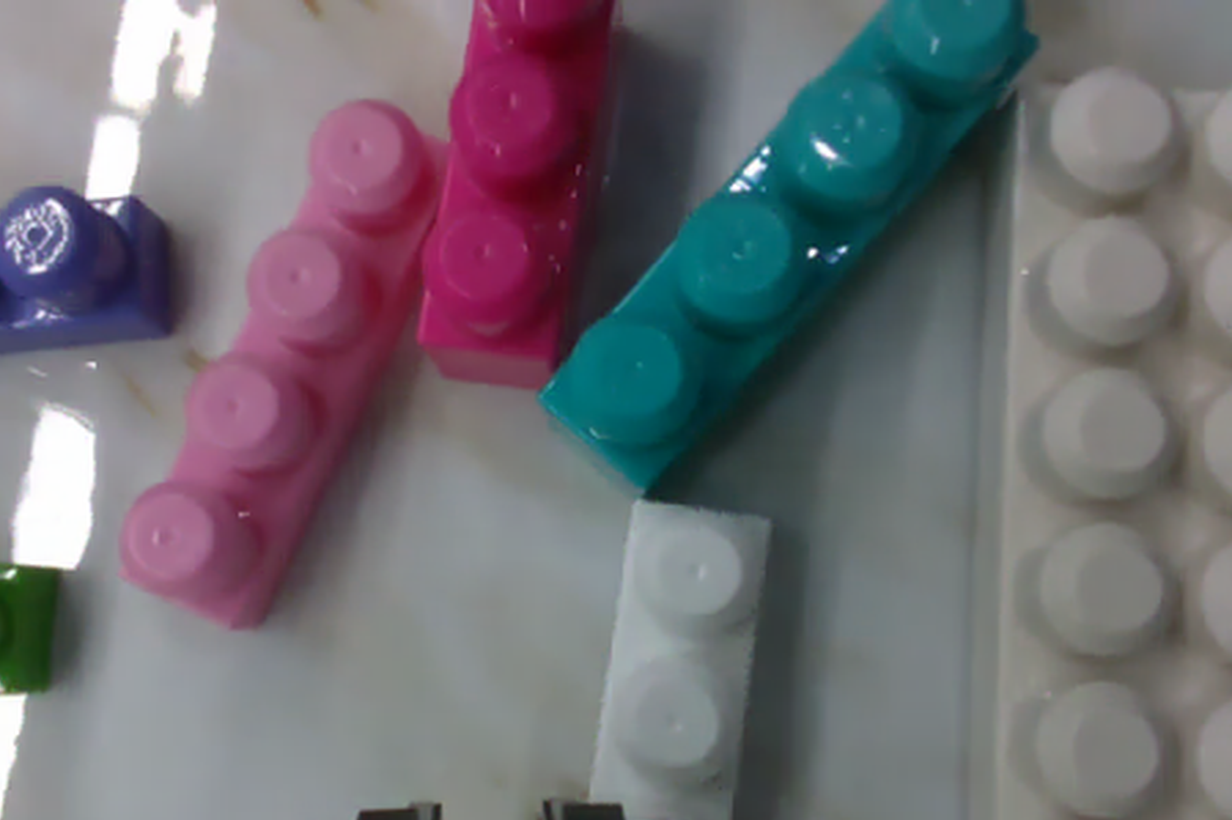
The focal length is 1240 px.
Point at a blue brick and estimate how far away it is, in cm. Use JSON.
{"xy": [780, 234], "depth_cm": 24.4}
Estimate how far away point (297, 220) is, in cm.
29.7
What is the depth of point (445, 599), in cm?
30.2
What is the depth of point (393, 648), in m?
0.302
